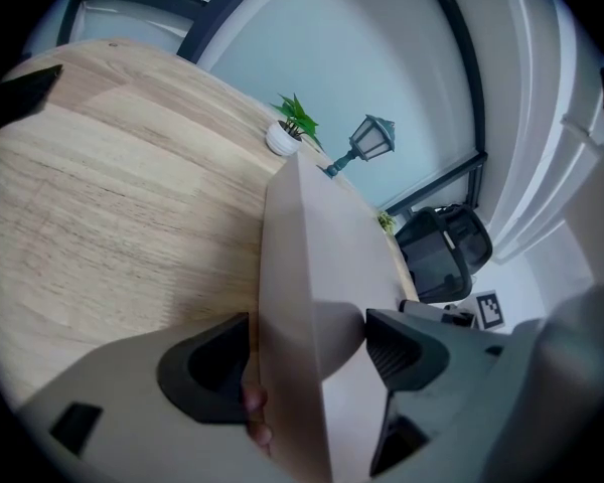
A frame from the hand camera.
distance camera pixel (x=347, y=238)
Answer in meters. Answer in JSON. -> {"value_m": 0.114}
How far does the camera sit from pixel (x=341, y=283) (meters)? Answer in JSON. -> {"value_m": 0.091}
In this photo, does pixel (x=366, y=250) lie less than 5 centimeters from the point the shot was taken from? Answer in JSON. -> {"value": false}
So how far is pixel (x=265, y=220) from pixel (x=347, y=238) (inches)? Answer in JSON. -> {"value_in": 3.3}
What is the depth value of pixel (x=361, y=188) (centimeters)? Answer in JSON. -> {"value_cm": 103.6}
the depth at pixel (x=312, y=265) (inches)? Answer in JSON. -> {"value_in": 3.1}
